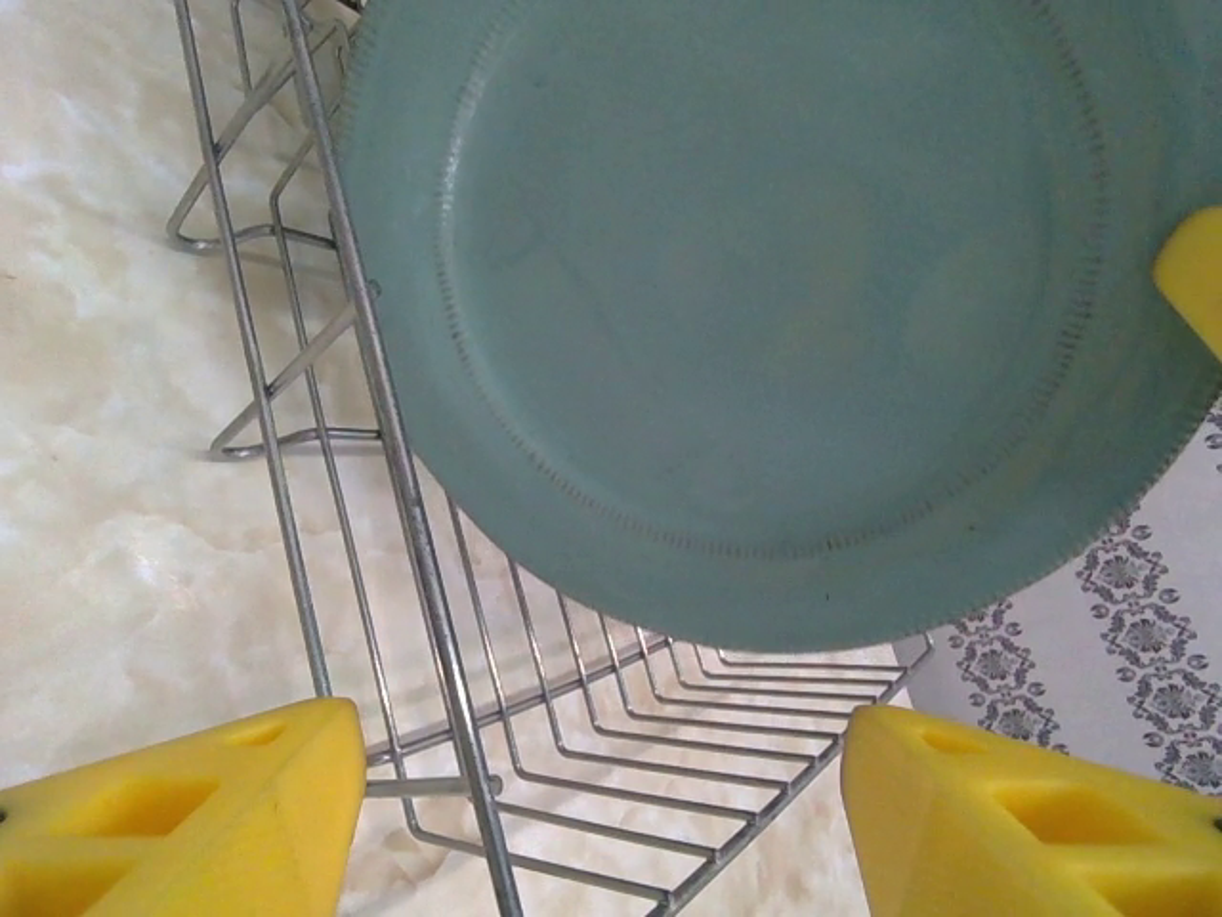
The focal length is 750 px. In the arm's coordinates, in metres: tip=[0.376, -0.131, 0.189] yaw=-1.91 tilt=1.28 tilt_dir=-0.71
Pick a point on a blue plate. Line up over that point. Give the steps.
Blue plate: at (787, 344)
Where the gripper would land: (47, 871)
Error right in the image ≈ 0.068 m
Error up in the image ≈ 0.122 m
Image right, in the arm's axes = (cos(yaw), sin(yaw)) = (cos(-1.91), sin(-1.91)) = (-0.333, -0.943)
Image up, in the arm's axes = (-sin(yaw), cos(yaw)) = (0.943, -0.333)
Move = error right · image right + error up · image up = 0.068 · (-0.333, -0.943) + 0.122 · (0.943, -0.333) = (0.092, -0.105) m
Goal = tip + move = (0.376, -0.131) + (0.092, -0.105) = (0.468, -0.236) m
Length of the move = √(0.092² + (-0.105)²) = 0.140 m
Lined up before the move (within 0.02 m)? 0.140 ≥ 0.02, so no
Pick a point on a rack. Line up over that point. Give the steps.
Rack: at (587, 726)
Where the gripper would land: (47, 871)
Error right in the image ≈ 0.197 m
Error up in the image ≈ 0.085 m
Image right, in the arm's axes = (cos(yaw), sin(yaw)) = (cos(-1.91), sin(-1.91)) = (-0.333, -0.943)
Image up, in the arm's axes = (-sin(yaw), cos(yaw)) = (0.943, -0.333)
Move = error right · image right + error up · image up = 0.197 · (-0.333, -0.943) + 0.085 · (0.943, -0.333) = (0.015, -0.214) m
Goal = tip + move = (0.376, -0.131) + (0.015, -0.214) = (0.391, -0.345) m
Length of the move = √(0.015² + (-0.214)²) = 0.215 m
Lined up before the move (within 0.02 m)? 0.215 ≥ 0.02, so no
